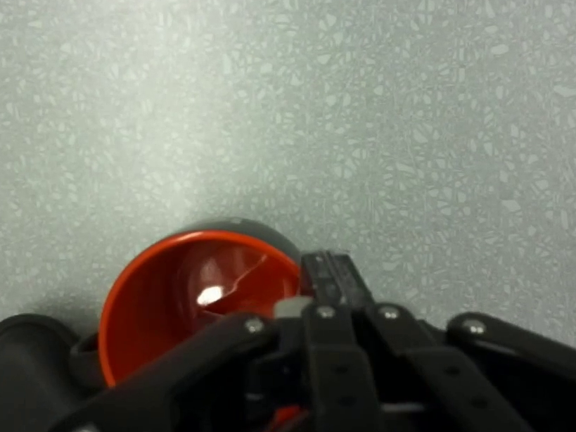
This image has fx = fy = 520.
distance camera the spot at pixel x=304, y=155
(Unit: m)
About 0.262 meters
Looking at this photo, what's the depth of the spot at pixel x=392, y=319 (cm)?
About 12.8 centimeters
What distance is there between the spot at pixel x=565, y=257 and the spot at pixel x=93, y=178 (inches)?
About 9.5 inches
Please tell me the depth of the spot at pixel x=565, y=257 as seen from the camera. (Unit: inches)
About 10.6 inches
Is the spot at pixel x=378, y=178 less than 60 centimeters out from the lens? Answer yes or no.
Yes
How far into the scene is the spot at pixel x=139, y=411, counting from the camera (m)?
About 0.090 meters
